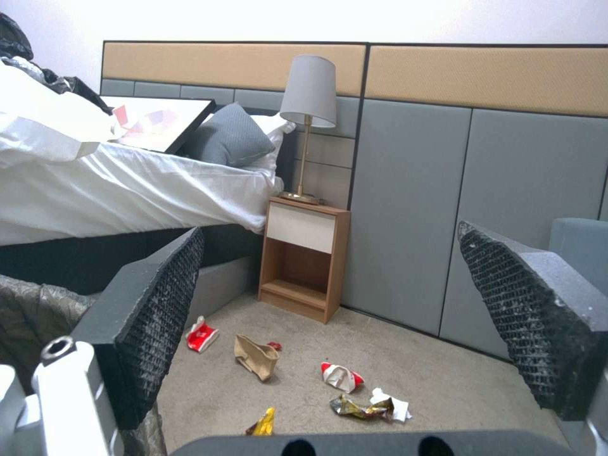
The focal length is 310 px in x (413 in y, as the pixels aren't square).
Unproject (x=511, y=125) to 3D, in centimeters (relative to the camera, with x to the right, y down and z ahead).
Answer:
(91.0, -33.9, 135.0)

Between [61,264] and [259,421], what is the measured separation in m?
0.60

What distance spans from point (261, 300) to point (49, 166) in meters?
1.11

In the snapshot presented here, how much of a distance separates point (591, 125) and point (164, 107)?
1.95 metres

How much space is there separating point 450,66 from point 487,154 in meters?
0.38

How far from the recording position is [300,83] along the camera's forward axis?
5.269 feet

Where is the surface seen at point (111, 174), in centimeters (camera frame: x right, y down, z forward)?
(-52.9, -10.9, 83.4)

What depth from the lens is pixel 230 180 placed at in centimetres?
135.2

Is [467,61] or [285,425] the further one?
[467,61]

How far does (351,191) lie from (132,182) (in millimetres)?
1096

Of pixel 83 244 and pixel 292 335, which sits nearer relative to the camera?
pixel 83 244

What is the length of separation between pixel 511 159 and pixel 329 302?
96.5 centimetres

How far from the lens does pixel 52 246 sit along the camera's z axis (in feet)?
2.52

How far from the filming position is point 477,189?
141.6 cm

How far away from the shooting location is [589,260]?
111.9cm

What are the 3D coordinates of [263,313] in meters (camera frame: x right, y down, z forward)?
(-0.205, 0.317, 1.523)

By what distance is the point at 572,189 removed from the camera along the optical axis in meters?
1.26

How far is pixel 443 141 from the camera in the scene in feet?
4.82

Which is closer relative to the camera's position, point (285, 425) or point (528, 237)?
point (285, 425)

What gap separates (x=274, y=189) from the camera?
5.615 ft

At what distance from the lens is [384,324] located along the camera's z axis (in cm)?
162.8
